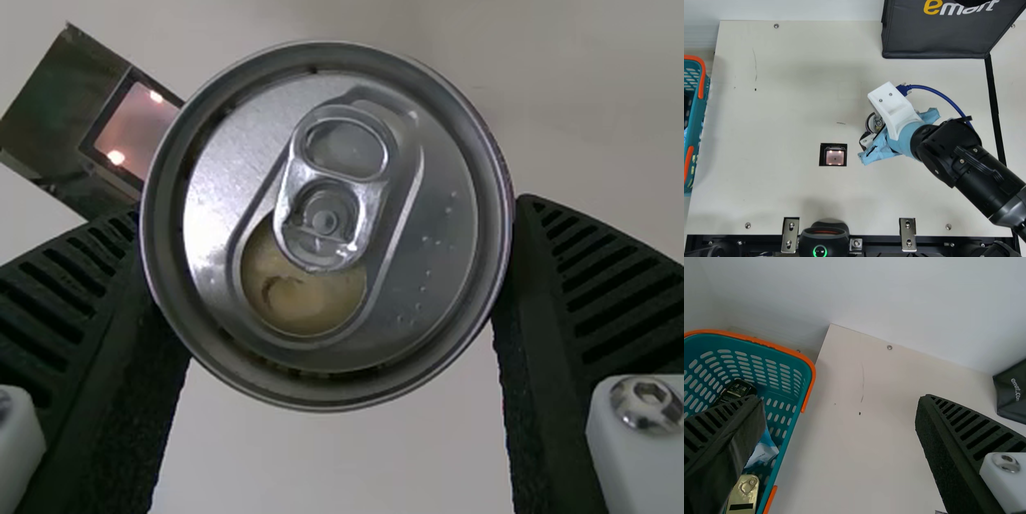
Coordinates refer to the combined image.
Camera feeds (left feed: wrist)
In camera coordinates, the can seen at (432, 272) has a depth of 0.097 m.
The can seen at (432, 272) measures 0.055 m across.
